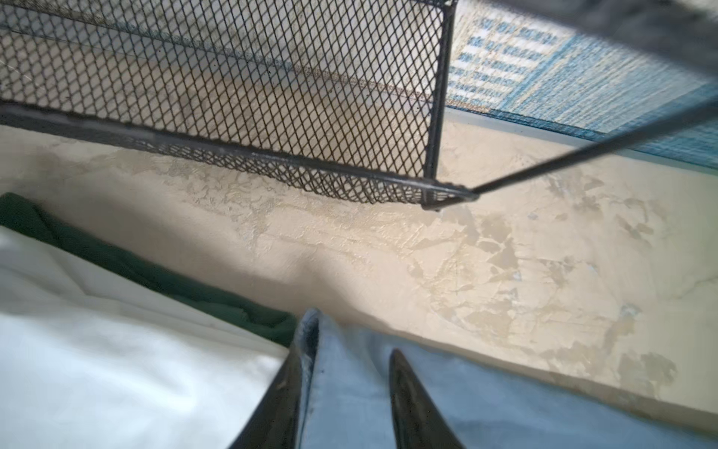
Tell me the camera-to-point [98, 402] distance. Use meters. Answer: 0.122
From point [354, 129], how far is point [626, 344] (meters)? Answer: 0.298
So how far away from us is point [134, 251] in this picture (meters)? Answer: 0.185
